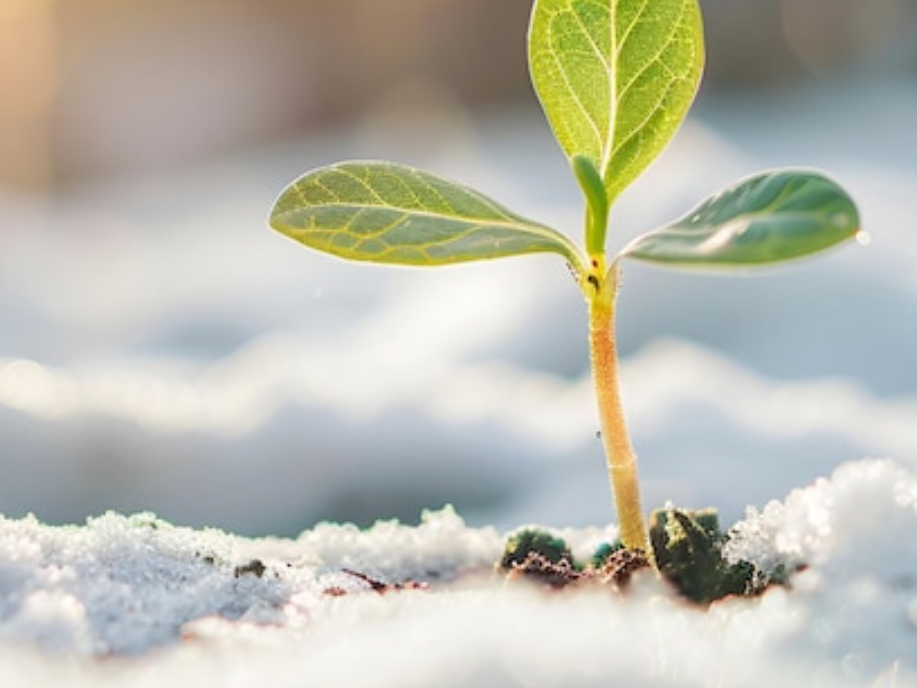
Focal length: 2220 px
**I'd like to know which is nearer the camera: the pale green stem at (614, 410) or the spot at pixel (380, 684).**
spot at pixel (380, 684)

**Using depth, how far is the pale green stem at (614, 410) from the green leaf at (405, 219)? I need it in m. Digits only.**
0.029

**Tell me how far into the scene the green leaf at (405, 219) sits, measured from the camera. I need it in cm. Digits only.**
22.3

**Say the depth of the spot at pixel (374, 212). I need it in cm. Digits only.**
22.2

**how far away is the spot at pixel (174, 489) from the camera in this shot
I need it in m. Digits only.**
0.278

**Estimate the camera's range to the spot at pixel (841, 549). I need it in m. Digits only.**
0.209

